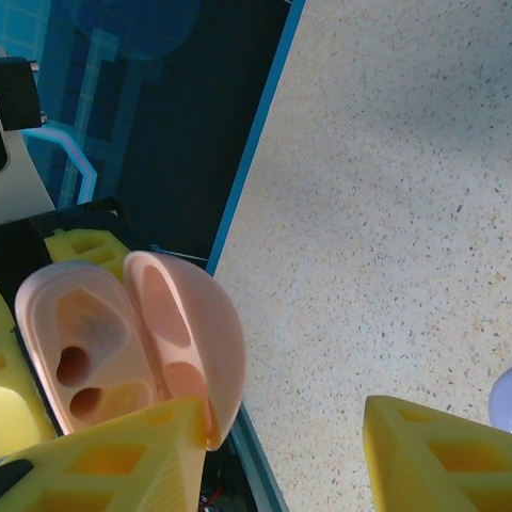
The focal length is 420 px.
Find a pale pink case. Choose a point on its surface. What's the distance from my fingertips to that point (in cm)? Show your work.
Where the fingertips would meet: pixel (283, 415), depth: about 9.3 cm
Pale pink case: pixel (128, 341), depth: about 9.6 cm
Ahead = object depth - fingertip depth = 9.6 - 9.3 = 0.3 cm
Right of the fingertips: about -3.6 cm
Down from the fingertips: about -1.6 cm
Straight-line distance = sqrt(ahead^2 + right^2 + down^2) = sqrt(0.3^2 + (-3.6)^2 + (-1.6)^2) = 4.0 cm
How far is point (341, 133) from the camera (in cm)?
41.4
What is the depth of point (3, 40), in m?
0.523
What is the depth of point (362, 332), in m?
0.331
